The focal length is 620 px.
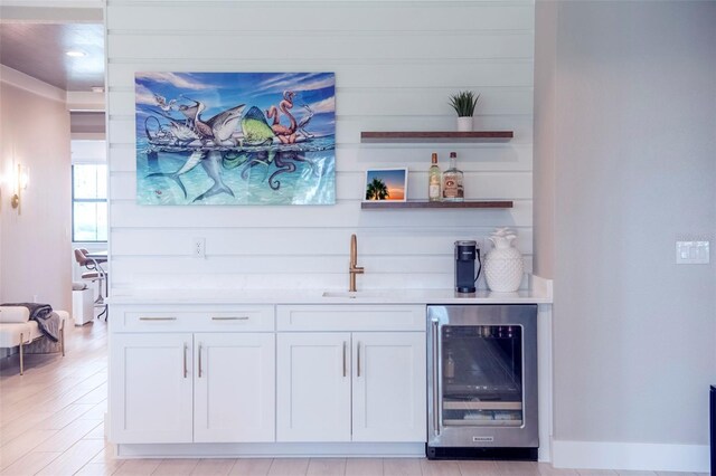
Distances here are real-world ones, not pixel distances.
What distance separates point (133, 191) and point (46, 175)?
363 cm

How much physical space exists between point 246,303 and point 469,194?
1.41 metres

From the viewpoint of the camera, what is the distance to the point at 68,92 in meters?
6.87

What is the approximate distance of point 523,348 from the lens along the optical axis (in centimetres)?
321

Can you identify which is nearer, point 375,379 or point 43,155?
point 375,379

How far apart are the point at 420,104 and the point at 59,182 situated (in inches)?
192

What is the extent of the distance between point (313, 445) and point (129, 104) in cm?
218

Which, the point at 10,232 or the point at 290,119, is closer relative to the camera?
the point at 290,119

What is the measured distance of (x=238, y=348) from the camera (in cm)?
321

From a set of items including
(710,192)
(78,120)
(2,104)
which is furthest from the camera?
(78,120)

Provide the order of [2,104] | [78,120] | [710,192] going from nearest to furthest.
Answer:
1. [710,192]
2. [2,104]
3. [78,120]

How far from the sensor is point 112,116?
360 cm

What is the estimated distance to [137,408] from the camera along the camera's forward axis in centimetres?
322

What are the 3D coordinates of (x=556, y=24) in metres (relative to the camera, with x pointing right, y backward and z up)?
(1.00, -3.16, 1.08)

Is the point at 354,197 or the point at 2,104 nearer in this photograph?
the point at 354,197

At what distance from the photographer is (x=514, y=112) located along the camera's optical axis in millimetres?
3602

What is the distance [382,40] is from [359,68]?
21 centimetres

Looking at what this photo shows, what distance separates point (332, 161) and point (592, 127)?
1.41 m

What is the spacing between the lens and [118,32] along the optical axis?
3582 mm

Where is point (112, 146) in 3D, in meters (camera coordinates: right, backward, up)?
(-1.42, -3.60, 0.53)

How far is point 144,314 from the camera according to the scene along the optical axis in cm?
323

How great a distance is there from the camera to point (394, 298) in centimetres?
322

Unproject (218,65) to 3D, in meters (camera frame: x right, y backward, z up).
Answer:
(-0.81, -3.61, 1.00)
